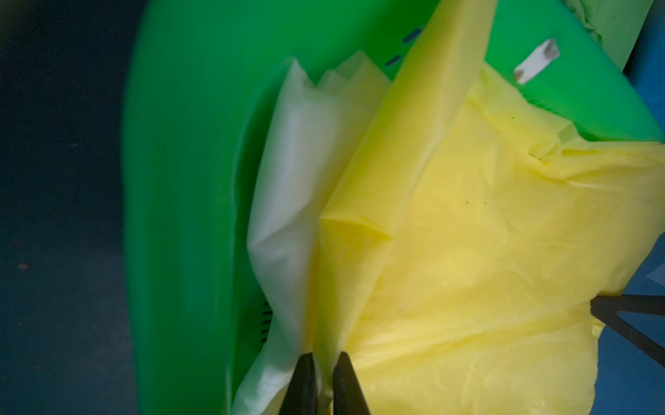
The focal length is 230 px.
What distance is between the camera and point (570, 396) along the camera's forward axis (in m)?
0.20

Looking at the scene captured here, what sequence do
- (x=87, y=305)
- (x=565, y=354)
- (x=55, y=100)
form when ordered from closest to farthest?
1. (x=55, y=100)
2. (x=87, y=305)
3. (x=565, y=354)

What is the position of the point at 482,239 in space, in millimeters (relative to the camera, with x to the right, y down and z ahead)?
(88, 13, 133)

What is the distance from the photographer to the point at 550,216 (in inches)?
6.22

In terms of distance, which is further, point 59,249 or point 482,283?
point 482,283

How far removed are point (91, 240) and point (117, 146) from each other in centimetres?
4.3

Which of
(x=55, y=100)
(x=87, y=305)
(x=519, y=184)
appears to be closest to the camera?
(x=55, y=100)

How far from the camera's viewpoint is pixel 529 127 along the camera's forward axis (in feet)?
0.38

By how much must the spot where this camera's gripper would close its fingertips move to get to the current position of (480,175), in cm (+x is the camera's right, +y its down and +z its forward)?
(7.9, -7.0, 2.6)

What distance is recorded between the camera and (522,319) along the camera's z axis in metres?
0.16

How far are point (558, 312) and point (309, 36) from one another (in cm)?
24.4

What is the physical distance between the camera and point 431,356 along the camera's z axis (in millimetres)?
134

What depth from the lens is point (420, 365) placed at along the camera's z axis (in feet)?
0.43

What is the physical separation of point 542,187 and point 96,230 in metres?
0.25

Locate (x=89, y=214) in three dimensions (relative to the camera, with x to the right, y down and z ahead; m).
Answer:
(-0.108, 0.000, 0.105)

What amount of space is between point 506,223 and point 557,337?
122mm

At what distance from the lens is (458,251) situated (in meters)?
0.13

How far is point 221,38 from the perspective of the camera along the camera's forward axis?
0.06m

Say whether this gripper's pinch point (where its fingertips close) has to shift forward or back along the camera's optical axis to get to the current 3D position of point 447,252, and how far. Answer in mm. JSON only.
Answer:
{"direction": "forward", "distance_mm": 32}

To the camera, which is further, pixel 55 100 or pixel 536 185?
pixel 536 185

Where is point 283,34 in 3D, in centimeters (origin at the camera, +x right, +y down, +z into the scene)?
(-1.3, -4.6, 6.4)

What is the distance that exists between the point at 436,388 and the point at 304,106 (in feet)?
0.53

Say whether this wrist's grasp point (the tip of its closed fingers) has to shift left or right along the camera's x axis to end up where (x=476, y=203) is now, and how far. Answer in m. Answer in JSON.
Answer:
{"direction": "right", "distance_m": 0.080}

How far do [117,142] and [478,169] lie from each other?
17.3 cm

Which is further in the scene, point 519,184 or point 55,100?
point 519,184

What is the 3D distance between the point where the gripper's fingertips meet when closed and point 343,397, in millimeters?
29

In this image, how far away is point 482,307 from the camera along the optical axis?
0.14m
